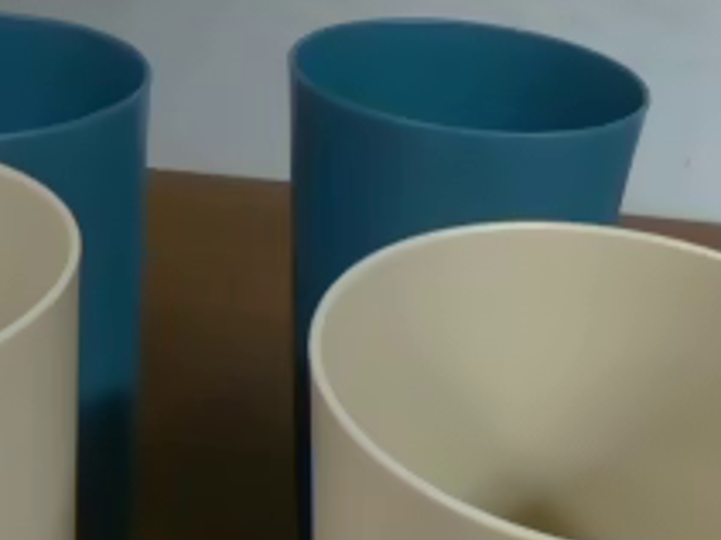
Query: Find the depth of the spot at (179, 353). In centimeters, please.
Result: Estimated at 46.5 cm.
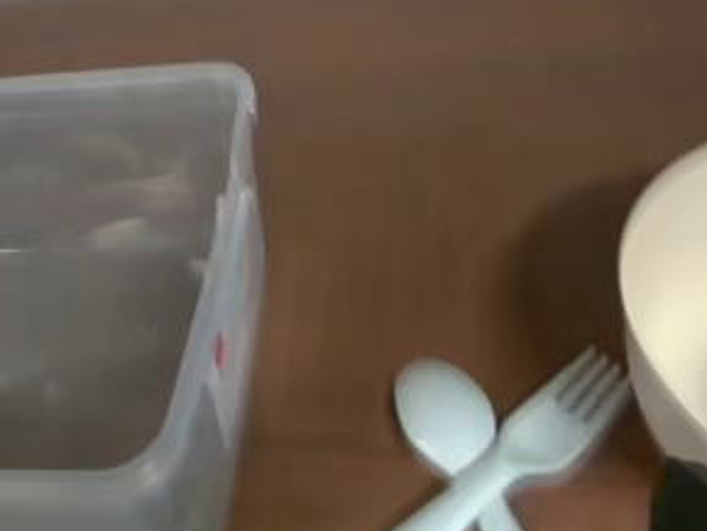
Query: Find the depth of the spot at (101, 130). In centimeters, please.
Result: Estimated at 33.7 cm.
